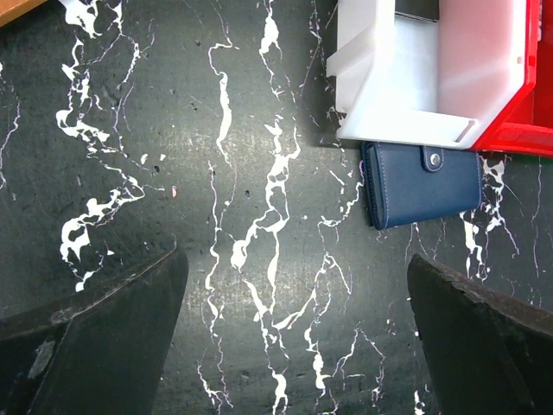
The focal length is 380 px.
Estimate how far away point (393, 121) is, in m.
0.268
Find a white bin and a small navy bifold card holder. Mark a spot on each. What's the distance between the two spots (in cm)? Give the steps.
White bin: at (429, 75), depth ≈ 32.6 cm
Small navy bifold card holder: at (422, 179), depth ≈ 30.4 cm
Difference across the image ≈ 9.4 cm
Depth difference = 32.6 - 30.4 = 2.2 cm
Straight-line distance = sqrt(difference across the image^2 + depth difference^2) = sqrt(9.4^2 + 2.2^2) = 9.7 cm
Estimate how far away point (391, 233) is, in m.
0.320
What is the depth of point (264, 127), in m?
0.276
